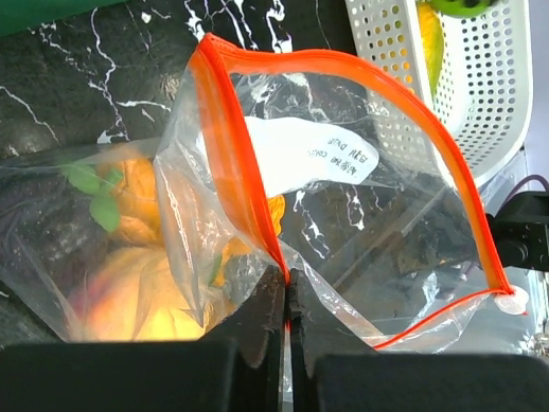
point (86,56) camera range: 264mm
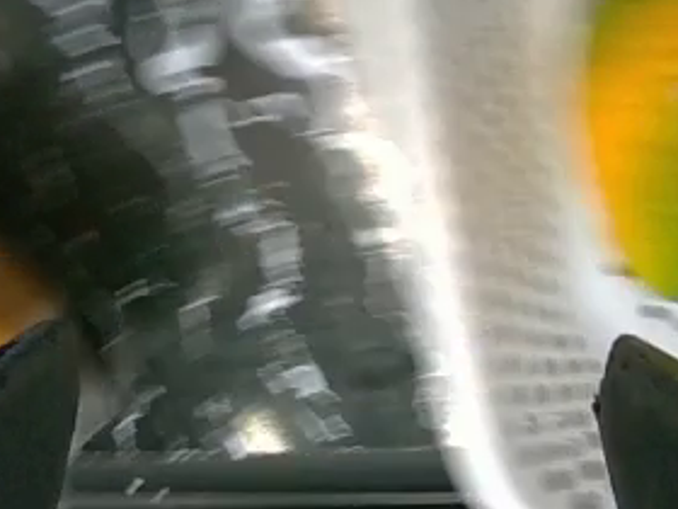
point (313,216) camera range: 353mm
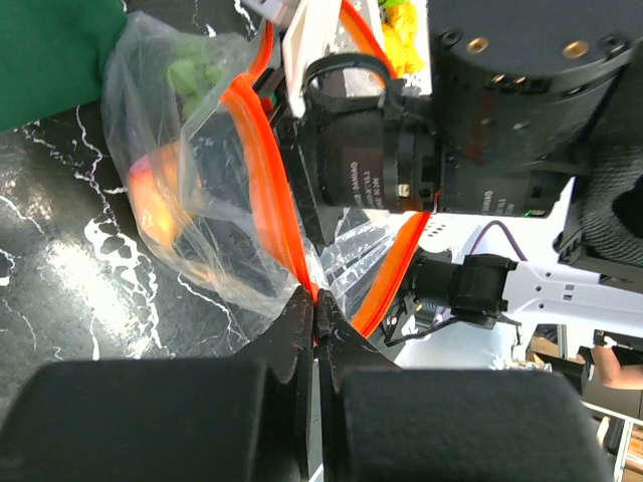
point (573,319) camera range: 396mm
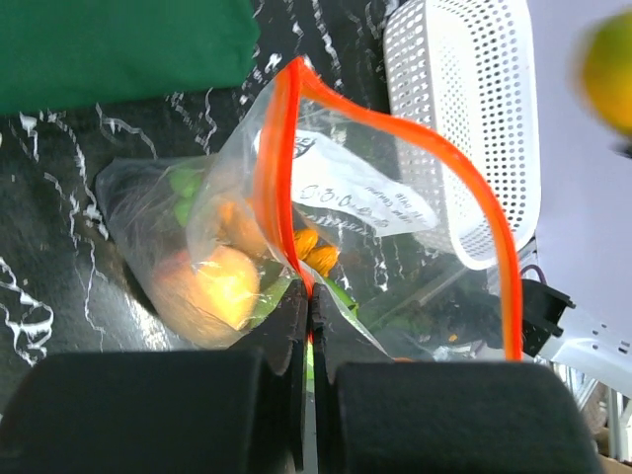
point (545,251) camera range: 766mm
